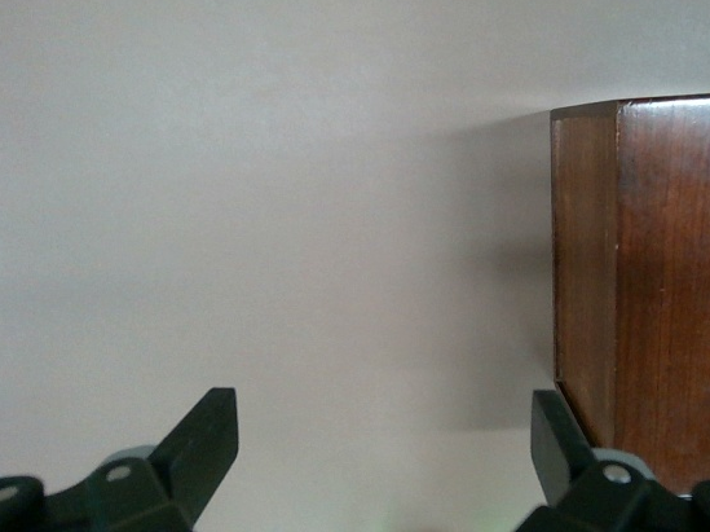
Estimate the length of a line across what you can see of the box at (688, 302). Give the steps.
True size ≈ 32.9 cm
Opposite edges: (687, 98), (690, 484)
Apparent size = sqrt((690 - 687)^2 + (484 - 98)^2) = 386 px
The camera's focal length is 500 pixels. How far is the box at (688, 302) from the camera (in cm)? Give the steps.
Distance from the camera = focal length * true size / apparent size = 500 * 32.9 / 386 = 42.6 cm
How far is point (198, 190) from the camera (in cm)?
61.3
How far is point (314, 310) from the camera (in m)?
0.637
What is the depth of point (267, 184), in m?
0.609
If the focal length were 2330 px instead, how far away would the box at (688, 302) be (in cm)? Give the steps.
Distance from the camera = focal length * true size / apparent size = 2330 * 32.9 / 386 = 198.6 cm
